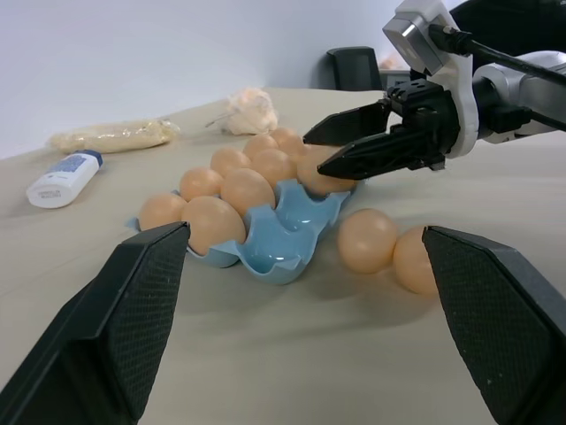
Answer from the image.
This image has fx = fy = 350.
[request] Any idea how wide the tan egg @ (368, 232) is?
[reply] 1.4 inches
[request] how far is it the tan egg @ (368, 232) to the light blue egg carton @ (276, 252)
[reply] 2.4 inches
